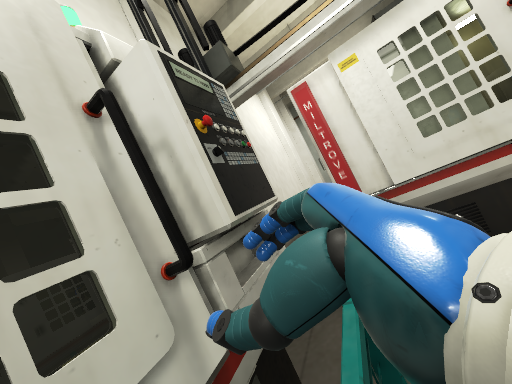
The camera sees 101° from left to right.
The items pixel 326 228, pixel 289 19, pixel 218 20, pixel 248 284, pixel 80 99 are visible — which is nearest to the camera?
pixel 326 228

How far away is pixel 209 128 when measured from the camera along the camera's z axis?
73.4 centimetres

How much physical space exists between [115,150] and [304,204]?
23.11 inches

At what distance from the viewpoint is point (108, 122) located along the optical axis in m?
0.57

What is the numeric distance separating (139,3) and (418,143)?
235.9 centimetres

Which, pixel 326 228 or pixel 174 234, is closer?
pixel 326 228

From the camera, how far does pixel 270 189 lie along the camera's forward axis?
962 millimetres

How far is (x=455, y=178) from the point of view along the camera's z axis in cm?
140.5

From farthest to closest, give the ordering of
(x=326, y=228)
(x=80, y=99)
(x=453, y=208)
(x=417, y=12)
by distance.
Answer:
(x=453, y=208), (x=417, y=12), (x=80, y=99), (x=326, y=228)

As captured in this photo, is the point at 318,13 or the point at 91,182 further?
the point at 318,13

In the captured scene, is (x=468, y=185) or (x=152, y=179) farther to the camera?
(x=468, y=185)

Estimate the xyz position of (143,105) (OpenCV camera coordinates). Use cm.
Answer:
(-35.4, -27.2, 66.7)

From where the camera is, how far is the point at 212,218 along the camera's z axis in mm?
622

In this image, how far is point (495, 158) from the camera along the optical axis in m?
1.31

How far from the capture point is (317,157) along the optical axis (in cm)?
1807.0

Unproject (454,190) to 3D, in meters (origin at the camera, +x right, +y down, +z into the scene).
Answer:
(1.394, -0.011, 1.491)

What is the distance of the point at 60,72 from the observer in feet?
1.71

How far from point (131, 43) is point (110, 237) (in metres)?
5.21

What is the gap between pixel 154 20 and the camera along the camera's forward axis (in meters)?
1.67

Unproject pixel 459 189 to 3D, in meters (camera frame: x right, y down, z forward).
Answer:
(1.426, -0.018, 1.488)

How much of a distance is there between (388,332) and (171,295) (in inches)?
21.02

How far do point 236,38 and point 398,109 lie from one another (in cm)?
882.2

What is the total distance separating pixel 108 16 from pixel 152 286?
17.960 ft
